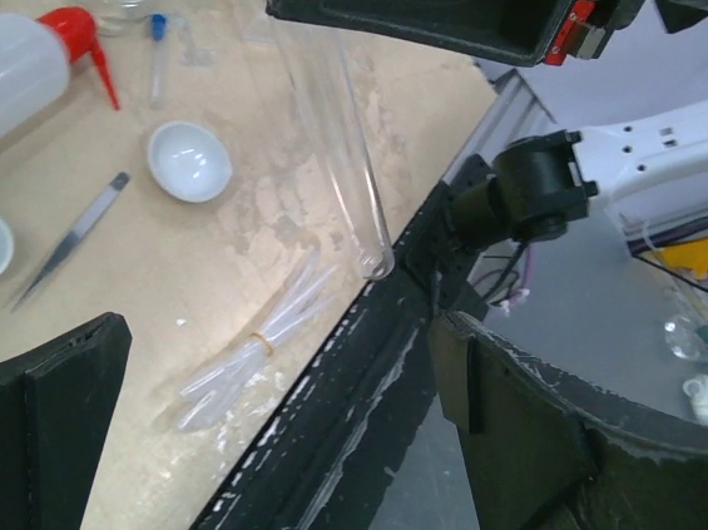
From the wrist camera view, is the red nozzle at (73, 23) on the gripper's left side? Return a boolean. True
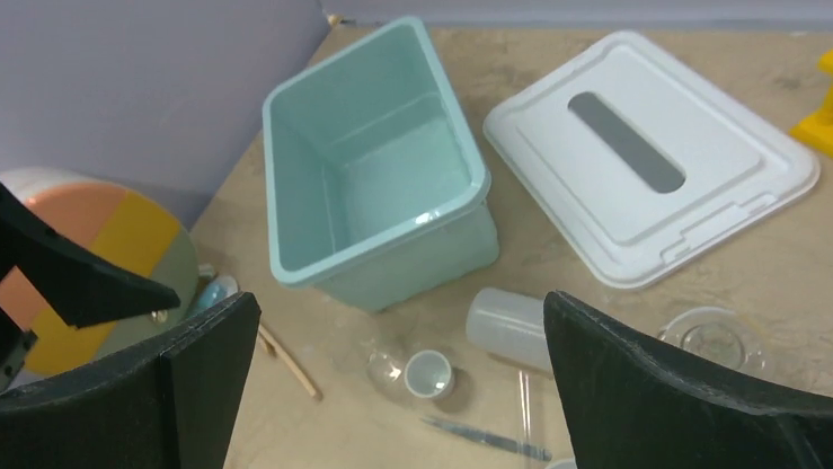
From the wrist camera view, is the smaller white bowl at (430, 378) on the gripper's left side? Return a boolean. False
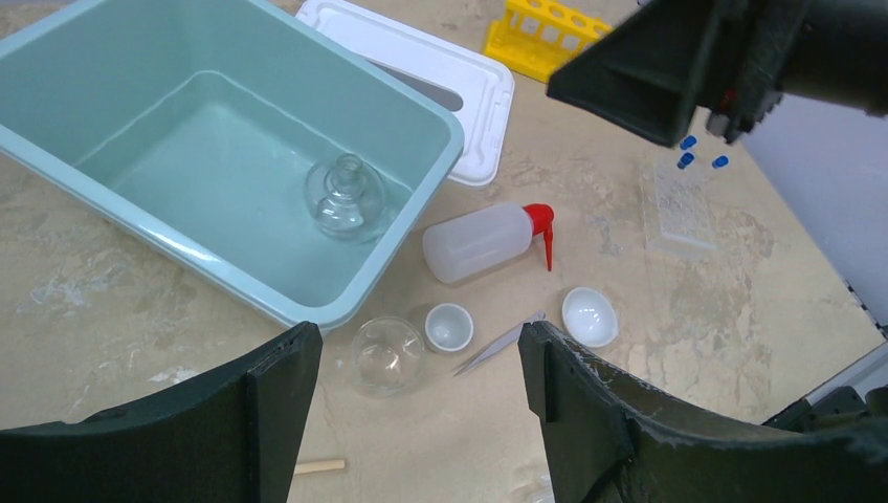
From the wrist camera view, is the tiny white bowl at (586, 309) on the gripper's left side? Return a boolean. False
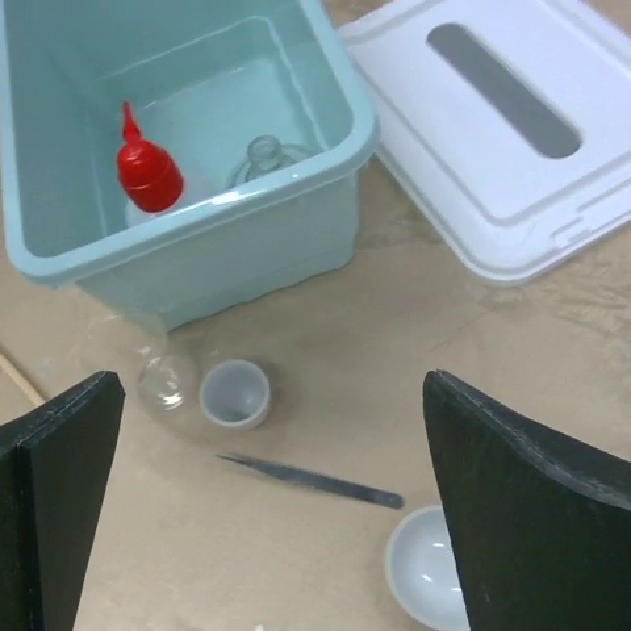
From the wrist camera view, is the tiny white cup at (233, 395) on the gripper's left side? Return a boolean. True
